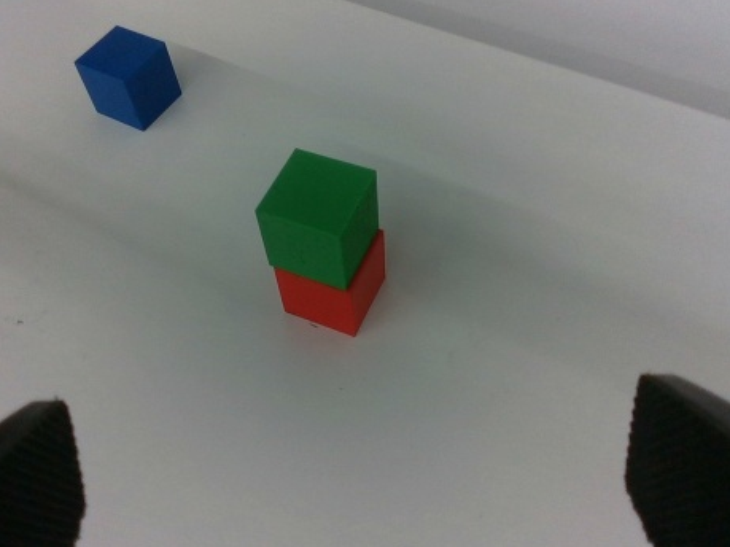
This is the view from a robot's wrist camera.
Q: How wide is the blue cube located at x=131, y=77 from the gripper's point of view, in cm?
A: 7.5 centimetres
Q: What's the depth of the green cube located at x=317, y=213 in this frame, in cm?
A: 37.8 centimetres
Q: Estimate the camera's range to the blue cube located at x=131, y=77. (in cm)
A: 53.2 centimetres
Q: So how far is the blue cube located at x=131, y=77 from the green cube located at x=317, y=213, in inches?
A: 9.3 inches
